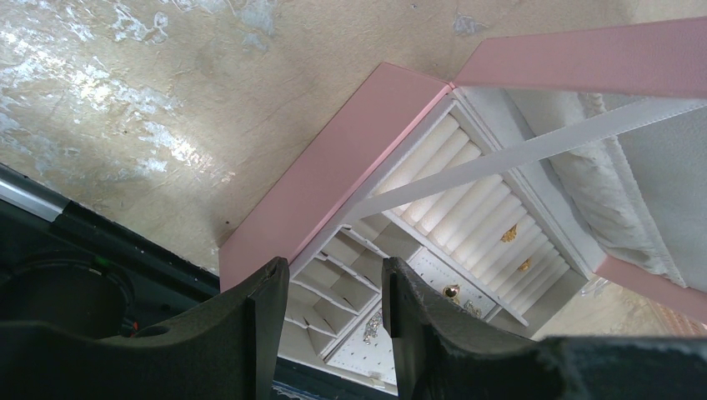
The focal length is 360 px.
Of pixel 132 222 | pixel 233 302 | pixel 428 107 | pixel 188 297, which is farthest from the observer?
pixel 188 297

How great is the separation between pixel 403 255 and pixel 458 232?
0.04m

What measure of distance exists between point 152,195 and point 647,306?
2.310 feet

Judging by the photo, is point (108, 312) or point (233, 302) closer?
point (233, 302)

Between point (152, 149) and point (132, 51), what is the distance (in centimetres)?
5.3

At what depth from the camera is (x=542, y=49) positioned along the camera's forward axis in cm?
13.7

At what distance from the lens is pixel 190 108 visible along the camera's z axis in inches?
8.00

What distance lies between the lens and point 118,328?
0.21 m

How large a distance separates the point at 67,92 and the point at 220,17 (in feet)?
0.28

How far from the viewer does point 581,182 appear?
192 millimetres

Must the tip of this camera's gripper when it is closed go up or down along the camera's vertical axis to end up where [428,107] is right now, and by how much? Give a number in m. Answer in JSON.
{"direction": "up", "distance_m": 0.070}

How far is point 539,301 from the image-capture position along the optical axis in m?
0.30

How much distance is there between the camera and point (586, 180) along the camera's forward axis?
0.610 feet

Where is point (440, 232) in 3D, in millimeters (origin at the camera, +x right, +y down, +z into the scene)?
(51, 18, 225)

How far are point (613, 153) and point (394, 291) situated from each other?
0.407 feet

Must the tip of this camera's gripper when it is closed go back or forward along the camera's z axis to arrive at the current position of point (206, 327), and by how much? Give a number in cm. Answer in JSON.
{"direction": "back", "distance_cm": 7.4}

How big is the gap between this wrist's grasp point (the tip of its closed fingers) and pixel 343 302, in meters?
0.08

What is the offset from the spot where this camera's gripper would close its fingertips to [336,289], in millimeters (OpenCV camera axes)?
(-7, 31, 84)

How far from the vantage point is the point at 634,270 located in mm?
268

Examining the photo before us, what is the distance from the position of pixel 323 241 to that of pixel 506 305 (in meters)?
0.18

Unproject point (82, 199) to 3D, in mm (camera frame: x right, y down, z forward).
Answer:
(-160, -2, 206)

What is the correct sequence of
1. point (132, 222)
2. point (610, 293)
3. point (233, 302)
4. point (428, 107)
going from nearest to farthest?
point (233, 302)
point (428, 107)
point (132, 222)
point (610, 293)

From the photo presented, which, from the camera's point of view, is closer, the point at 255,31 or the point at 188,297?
the point at 255,31

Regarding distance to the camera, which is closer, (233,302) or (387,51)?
(233,302)

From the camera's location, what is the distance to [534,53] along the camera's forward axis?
0.14 m

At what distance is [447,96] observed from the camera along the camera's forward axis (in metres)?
0.17

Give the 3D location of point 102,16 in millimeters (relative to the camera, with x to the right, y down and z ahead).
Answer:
(-123, -90, 171)
